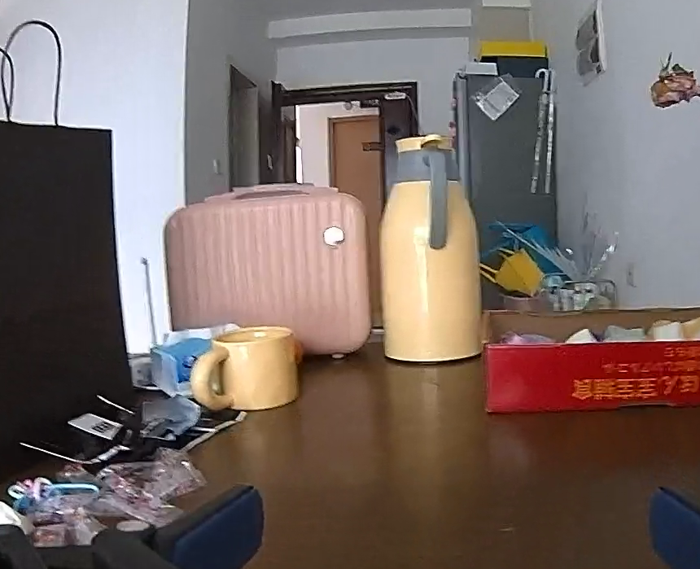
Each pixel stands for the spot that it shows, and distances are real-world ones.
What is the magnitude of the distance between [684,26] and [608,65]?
0.782 meters

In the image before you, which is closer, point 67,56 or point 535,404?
point 535,404

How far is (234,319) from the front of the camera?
87.8 cm

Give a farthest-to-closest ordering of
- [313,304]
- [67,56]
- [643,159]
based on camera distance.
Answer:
[67,56] > [643,159] > [313,304]

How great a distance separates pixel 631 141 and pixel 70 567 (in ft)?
7.780

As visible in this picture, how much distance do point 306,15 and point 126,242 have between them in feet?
8.756

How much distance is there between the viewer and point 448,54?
4.946m

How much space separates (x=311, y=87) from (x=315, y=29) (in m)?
0.530

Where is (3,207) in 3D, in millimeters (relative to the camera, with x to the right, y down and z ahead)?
(-331, -78, 507)

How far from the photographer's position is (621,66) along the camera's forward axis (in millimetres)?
2136

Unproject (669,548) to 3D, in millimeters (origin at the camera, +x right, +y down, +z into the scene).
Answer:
(68, 58, 111)

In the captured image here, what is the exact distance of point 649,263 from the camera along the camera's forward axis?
1985 mm

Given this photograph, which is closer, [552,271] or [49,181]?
[49,181]

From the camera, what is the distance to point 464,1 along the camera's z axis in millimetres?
4370

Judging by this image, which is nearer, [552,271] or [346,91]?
[552,271]

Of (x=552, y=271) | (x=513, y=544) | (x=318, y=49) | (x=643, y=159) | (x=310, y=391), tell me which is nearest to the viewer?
(x=513, y=544)

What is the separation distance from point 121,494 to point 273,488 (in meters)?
0.120

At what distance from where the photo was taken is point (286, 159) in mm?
5004

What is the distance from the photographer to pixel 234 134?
4152 millimetres

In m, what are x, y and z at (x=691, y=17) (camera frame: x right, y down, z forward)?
(0.967, -0.827, 1.477)

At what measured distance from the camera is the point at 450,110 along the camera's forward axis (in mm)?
5000

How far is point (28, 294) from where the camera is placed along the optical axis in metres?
0.536

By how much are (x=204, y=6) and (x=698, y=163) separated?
283.3 centimetres
